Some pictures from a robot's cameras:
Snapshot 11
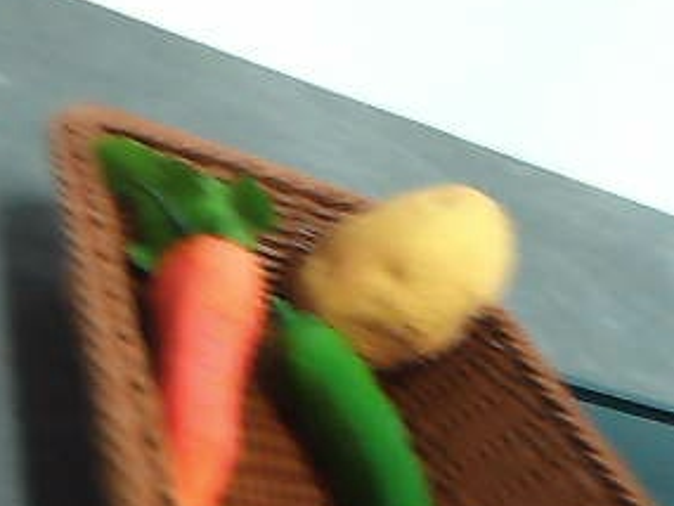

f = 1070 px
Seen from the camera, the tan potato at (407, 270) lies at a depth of 41.2 centimeters.
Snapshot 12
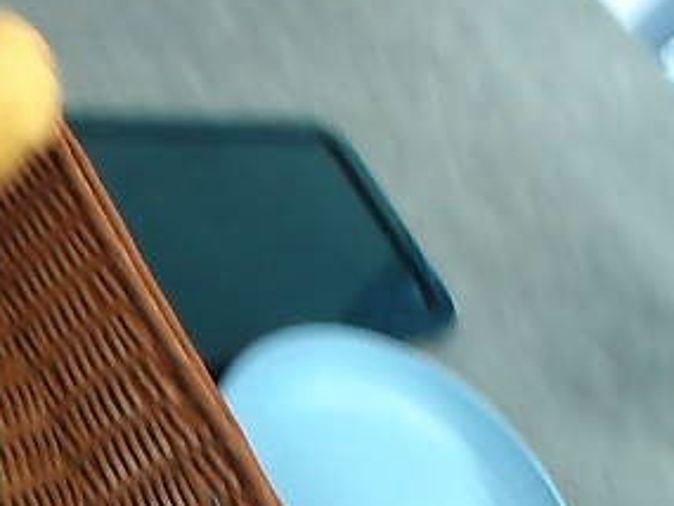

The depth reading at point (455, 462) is 52.9 centimeters.
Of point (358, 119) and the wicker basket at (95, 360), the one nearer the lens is the wicker basket at (95, 360).
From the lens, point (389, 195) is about 66.3 centimeters away.
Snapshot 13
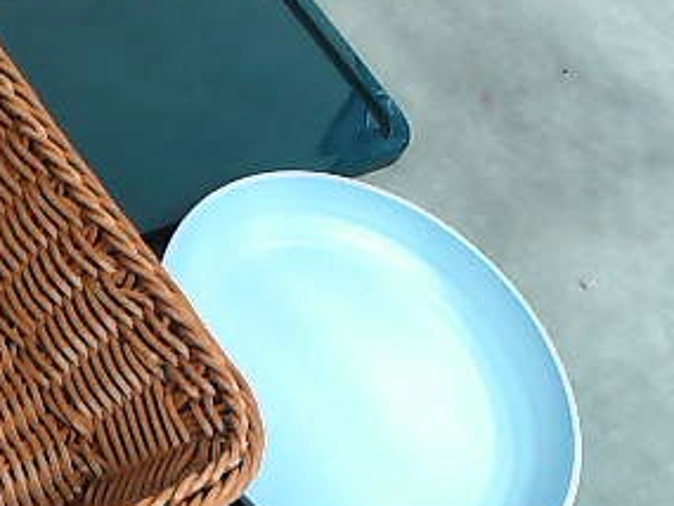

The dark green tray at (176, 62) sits 53.5 centimeters from the camera.
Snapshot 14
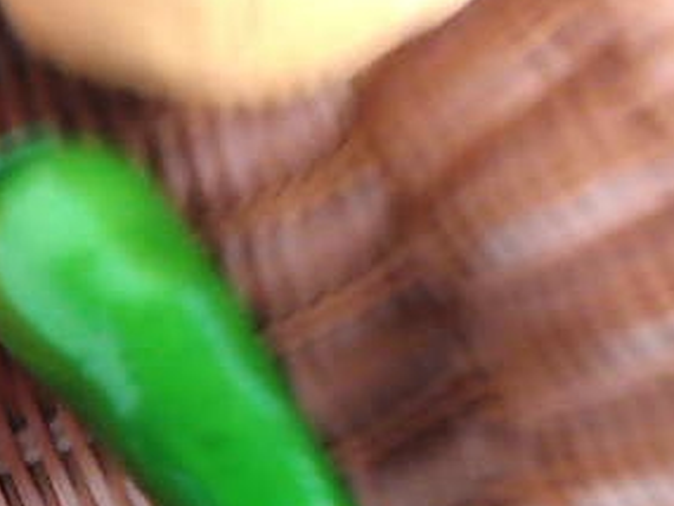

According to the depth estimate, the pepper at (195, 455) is 15.5 centimeters from the camera.
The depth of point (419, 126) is 18.8 centimeters.
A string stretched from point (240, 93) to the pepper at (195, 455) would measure 5.6 centimeters.
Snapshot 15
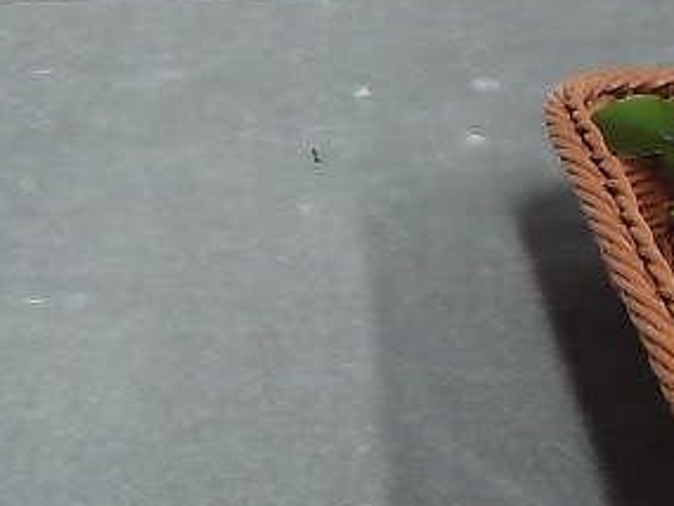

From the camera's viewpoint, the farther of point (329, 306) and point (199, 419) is point (329, 306).
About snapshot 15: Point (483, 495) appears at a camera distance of 30.6 centimeters.
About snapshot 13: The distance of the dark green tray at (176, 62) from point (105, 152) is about 8.1 centimeters.
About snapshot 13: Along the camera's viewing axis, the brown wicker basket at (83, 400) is 37.2 centimeters out.
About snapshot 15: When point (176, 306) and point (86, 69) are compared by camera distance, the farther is point (86, 69).
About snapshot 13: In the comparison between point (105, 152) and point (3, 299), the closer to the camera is point (3, 299).
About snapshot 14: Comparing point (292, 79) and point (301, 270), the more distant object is point (301, 270).
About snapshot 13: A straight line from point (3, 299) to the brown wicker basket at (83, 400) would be 4.9 centimeters long.
